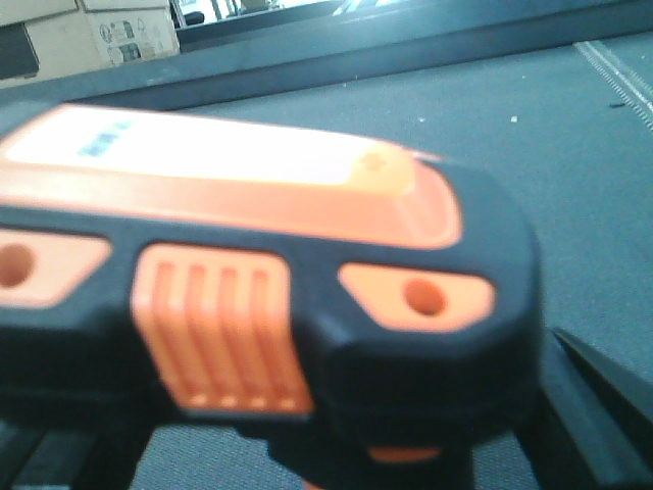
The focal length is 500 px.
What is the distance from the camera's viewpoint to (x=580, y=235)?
321mm

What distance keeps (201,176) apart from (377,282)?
31mm

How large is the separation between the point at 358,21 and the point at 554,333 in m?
0.648

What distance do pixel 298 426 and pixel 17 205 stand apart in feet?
0.152

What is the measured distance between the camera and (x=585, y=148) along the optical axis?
409mm

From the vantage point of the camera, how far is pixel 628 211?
0.330 meters

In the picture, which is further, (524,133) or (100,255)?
(524,133)

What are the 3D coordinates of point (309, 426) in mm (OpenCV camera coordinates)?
(-2, 27, 69)

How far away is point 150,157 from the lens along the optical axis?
0.256 ft

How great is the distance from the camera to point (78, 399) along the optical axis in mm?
62

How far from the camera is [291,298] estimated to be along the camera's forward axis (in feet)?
0.198

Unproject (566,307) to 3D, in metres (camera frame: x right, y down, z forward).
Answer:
(0.129, 0.043, 0.273)

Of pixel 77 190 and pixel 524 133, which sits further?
pixel 524 133

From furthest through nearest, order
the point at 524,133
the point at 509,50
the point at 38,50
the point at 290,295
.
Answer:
the point at 38,50 → the point at 509,50 → the point at 524,133 → the point at 290,295

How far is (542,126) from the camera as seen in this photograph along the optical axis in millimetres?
458

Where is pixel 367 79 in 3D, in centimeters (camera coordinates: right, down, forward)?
(5.8, -20.5, 69.8)

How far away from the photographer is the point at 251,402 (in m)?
0.066

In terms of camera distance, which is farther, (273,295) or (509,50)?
(509,50)

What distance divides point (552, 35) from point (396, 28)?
19.2 cm

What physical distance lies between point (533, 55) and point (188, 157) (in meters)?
0.644

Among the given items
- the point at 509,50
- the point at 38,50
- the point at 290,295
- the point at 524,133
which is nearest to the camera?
the point at 290,295

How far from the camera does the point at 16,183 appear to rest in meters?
0.067

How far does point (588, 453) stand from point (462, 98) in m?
0.529
